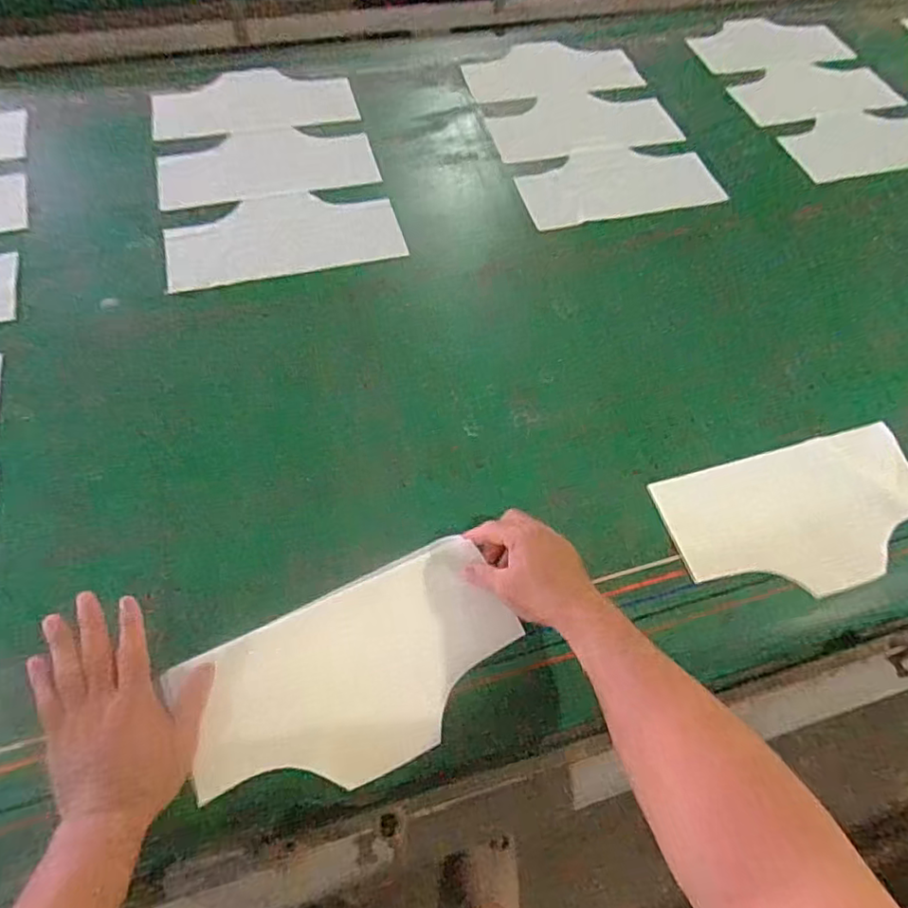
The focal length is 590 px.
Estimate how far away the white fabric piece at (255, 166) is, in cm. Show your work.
Edges: (157, 179), (371, 150)
Real span ≈ 34.4 cm
Span in pixels = √((371 − 157)² + (179 − 150)²) = 216 px
Distance = focal length × real span ÷ span in pixels = 590 × 34.4 ÷ 216 = 94.0 cm
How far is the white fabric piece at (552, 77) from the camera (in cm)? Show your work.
Edges: (464, 78), (631, 60)
Real span ≈ 31.9 cm
Span in pixels = √((631 − 464)² + (78 − 60)²) = 168 px
Distance = focal length × real span ÷ span in pixels = 590 × 31.9 ÷ 168 = 112.0 cm
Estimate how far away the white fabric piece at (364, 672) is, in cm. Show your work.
Edges: (192, 784), (522, 623)
Real span ≈ 34.9 cm
Span in pixels = √((522 − 192)² + (784 − 623)²) = 367 px
Distance = focal length × real span ÷ span in pixels = 590 × 34.9 ÷ 367 = 56.1 cm
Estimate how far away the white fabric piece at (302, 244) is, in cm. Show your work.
Edges: (165, 255), (396, 216)
Real span ≈ 34.1 cm
Span in pixels = √((396 − 165)² + (255 − 216)²) = 234 px
Distance = focal length × real span ÷ span in pixels = 590 × 34.1 ÷ 234 = 86.0 cm
